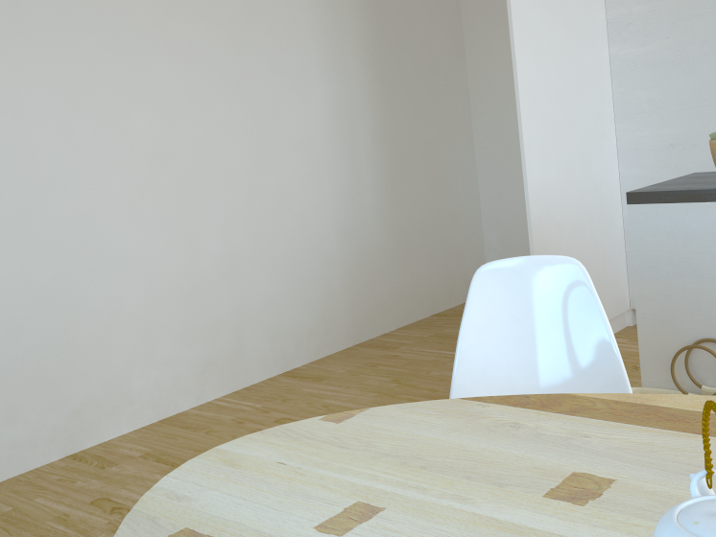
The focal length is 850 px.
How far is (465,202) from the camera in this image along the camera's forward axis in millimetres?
5861

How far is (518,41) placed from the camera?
3827mm

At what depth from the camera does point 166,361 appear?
4.10m

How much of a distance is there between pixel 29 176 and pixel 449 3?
323 cm

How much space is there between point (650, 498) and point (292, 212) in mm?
3695

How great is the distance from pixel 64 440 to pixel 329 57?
2.50m

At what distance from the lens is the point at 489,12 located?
5634 mm

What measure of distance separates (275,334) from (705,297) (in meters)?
2.53

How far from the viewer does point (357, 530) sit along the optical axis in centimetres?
111

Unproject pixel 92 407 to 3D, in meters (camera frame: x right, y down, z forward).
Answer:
(-1.16, 0.61, 3.82)

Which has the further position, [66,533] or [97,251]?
[97,251]

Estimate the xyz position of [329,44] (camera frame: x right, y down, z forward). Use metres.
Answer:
(-0.16, -1.29, 4.84)

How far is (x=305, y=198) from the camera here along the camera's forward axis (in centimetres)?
474

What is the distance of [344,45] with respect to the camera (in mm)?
4930

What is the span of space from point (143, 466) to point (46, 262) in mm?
948

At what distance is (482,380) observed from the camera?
1.99 m

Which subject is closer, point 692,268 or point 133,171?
point 692,268

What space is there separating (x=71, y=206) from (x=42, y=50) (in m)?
0.67

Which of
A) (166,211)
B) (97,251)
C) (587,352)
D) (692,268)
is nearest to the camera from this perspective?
(587,352)

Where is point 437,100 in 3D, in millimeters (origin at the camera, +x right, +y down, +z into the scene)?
(528, -1124, 5598)

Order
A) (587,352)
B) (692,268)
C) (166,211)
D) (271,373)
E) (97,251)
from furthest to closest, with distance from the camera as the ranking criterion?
(271,373) → (166,211) → (97,251) → (692,268) → (587,352)

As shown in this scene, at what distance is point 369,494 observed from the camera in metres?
1.21
